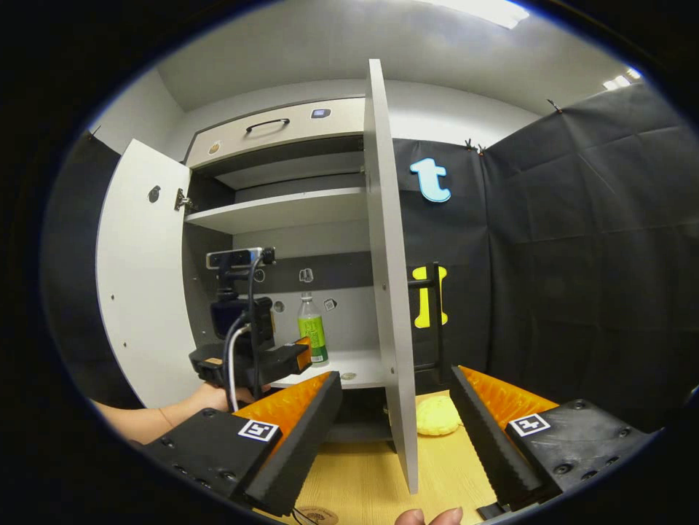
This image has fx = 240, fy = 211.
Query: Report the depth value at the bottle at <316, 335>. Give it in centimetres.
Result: 57.0 centimetres
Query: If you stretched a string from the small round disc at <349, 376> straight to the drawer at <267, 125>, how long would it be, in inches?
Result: 28.4 inches
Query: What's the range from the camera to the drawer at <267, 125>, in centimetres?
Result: 47.3 centimetres
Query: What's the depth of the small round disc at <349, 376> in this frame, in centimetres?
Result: 48.8 centimetres
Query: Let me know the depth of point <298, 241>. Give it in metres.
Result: 0.776 metres
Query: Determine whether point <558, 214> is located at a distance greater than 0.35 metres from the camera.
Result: yes
